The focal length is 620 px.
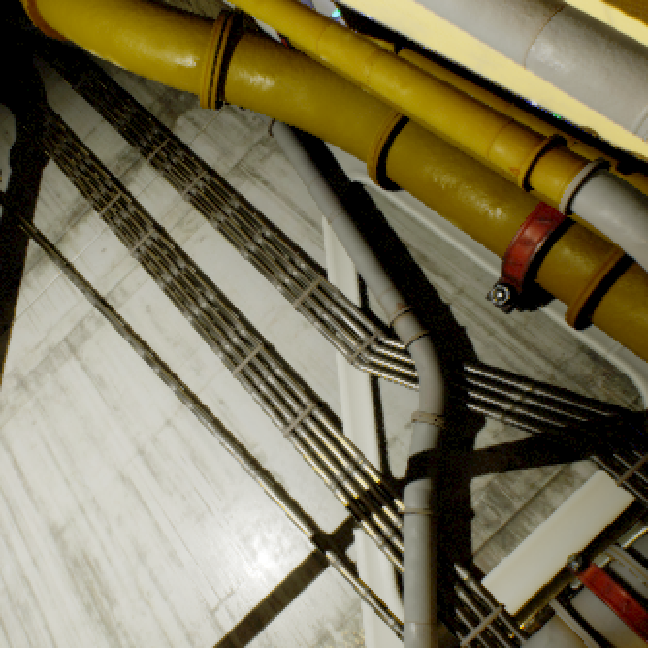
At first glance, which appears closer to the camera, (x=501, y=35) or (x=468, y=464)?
(x=501, y=35)

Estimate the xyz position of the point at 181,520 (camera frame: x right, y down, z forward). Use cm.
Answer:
(-141, 191, 594)

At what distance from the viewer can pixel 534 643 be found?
441 cm

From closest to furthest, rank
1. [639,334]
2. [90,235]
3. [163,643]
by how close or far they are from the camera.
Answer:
[639,334]
[163,643]
[90,235]

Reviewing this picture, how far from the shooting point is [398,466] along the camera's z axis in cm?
552

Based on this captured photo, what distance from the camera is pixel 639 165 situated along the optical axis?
3.85m

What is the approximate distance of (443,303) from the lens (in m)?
5.91

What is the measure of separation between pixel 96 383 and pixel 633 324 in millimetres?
5259

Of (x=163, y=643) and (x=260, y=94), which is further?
(x=260, y=94)

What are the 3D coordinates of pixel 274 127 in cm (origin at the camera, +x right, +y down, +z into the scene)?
(-58, -219, 681)

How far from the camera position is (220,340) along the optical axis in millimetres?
6342

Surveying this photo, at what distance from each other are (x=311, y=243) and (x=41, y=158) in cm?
464

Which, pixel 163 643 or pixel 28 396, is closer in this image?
pixel 163 643

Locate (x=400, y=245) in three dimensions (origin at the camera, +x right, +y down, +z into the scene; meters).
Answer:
(0.71, -0.78, 6.25)

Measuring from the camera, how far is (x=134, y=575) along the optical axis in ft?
19.3

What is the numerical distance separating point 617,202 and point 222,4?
504 cm

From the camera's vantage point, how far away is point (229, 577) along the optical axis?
562cm

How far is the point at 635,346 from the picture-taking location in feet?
15.5

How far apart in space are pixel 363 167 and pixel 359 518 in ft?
11.5

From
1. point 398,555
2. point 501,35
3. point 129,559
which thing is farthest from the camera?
point 129,559

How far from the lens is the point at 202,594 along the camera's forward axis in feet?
18.5

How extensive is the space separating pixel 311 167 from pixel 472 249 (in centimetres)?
183

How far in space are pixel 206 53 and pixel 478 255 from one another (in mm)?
3197
